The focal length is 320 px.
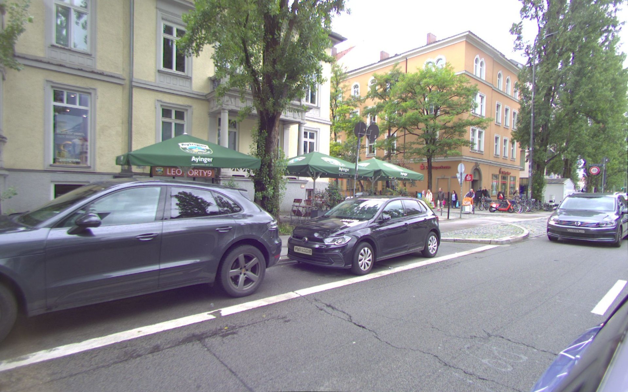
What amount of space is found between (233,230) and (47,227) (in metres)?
2.01

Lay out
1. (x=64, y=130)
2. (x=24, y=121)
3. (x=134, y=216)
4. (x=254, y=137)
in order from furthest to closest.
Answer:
(x=64, y=130) > (x=24, y=121) > (x=254, y=137) > (x=134, y=216)

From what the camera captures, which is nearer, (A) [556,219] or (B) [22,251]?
(B) [22,251]

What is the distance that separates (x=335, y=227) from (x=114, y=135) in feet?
38.4

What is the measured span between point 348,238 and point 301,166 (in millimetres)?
5951

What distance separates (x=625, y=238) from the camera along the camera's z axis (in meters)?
9.69

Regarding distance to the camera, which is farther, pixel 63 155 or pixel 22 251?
pixel 63 155

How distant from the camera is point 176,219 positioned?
13.2 ft

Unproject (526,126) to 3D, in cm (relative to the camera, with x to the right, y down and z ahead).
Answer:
(1986, -581, 2981)

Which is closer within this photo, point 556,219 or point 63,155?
point 556,219

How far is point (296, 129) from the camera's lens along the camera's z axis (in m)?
19.4

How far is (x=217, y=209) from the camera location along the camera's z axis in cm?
459

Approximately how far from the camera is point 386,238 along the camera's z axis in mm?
6419

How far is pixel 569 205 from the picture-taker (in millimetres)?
11966

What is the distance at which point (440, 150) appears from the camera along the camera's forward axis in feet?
107

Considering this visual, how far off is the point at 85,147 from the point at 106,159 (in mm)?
981

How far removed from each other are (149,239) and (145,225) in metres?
0.18

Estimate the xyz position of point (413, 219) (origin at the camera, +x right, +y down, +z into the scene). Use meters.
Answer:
(2.28, 0.57, 7.10)

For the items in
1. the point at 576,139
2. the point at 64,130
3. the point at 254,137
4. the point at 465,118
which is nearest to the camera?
the point at 254,137

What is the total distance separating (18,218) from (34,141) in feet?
35.7

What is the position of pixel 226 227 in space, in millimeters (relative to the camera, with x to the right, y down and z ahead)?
(-1121, 460, 4384)

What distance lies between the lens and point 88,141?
42.7ft

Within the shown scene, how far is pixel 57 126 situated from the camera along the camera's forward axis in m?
12.7
